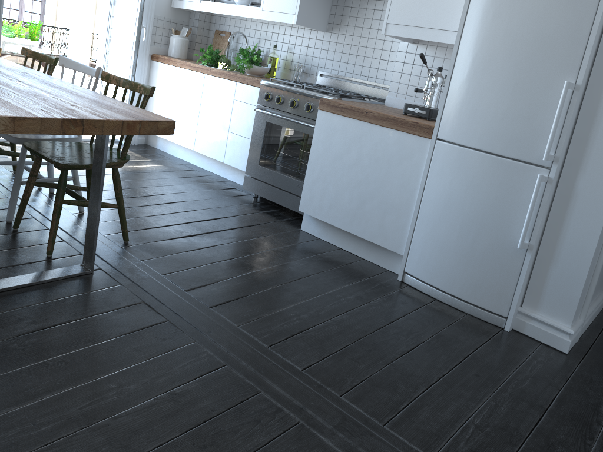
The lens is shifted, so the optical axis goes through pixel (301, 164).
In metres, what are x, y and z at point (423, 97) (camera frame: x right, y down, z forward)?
(0.76, -0.42, 3.22)

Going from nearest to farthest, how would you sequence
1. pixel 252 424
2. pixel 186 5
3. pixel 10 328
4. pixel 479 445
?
pixel 252 424, pixel 479 445, pixel 10 328, pixel 186 5

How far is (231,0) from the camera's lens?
177 inches

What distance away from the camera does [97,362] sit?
1701mm

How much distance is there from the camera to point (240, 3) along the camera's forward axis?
14.2 feet

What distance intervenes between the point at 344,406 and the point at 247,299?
747 mm

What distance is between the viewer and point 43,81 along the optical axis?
2.76m

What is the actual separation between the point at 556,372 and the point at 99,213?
2.07m

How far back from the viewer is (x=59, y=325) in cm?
186

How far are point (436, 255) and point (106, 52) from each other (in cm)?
1489

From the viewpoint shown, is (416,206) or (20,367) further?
(416,206)

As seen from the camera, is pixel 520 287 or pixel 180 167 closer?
pixel 520 287

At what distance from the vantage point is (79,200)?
8.06 feet

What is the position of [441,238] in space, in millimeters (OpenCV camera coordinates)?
(726, 387, 2693)

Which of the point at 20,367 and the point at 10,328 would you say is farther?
the point at 10,328

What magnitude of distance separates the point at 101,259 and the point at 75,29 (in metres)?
11.6

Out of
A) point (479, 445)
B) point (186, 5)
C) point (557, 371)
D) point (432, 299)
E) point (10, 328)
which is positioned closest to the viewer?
point (479, 445)

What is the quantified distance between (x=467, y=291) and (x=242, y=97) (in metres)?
2.30

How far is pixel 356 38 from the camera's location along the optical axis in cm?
401

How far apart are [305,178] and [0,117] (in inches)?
74.1

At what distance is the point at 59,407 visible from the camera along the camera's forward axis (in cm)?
148

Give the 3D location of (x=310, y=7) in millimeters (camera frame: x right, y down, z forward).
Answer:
(70, -1198, 3975)

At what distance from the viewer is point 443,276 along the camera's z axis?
8.83 ft
